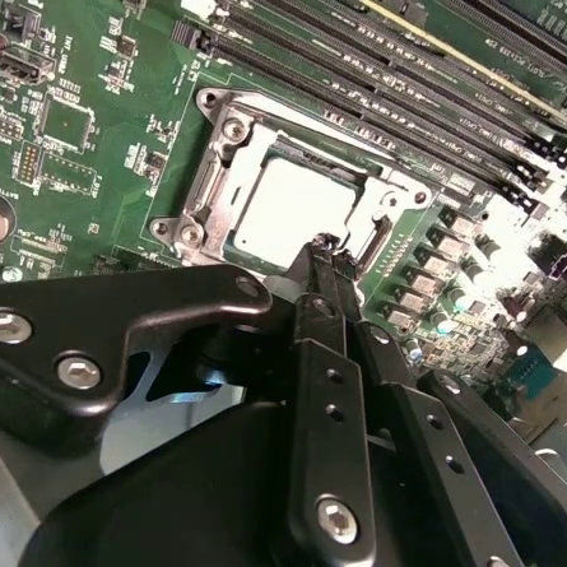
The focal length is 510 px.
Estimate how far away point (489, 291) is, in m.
0.241
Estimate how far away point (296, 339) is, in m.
0.105
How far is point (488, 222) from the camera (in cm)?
22.1
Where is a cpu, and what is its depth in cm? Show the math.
Position in the image: (289, 210)
Edges: (276, 264), (317, 172)
Apparent size = √((317 - 276)² + (264 - 172)²) = 101 px
Actual size ≈ 4.2 cm
Depth = focal length · actual size / apparent size = 510 · 4.2 / 101 = 21.2 cm
